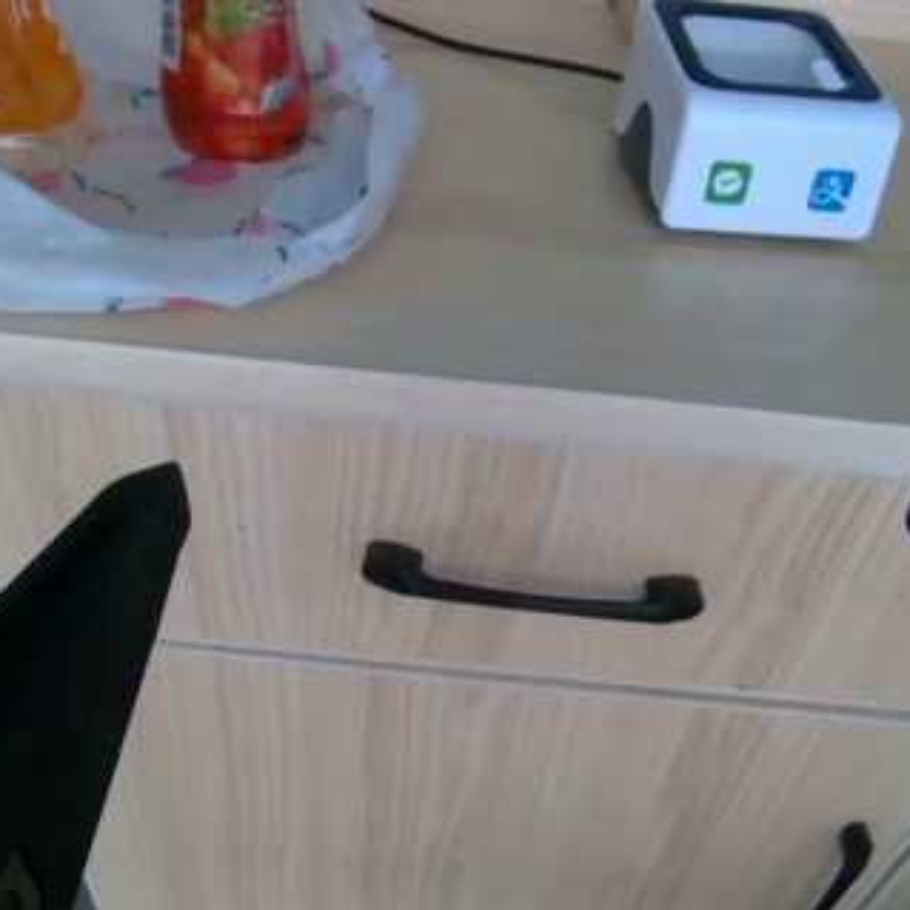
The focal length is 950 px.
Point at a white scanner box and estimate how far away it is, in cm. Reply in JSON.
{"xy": [757, 118], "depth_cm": 37.1}
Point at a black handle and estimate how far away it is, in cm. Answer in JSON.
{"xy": [668, 603], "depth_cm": 35.2}
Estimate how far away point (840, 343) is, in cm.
34.9
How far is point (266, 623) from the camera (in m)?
0.386
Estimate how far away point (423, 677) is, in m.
0.406
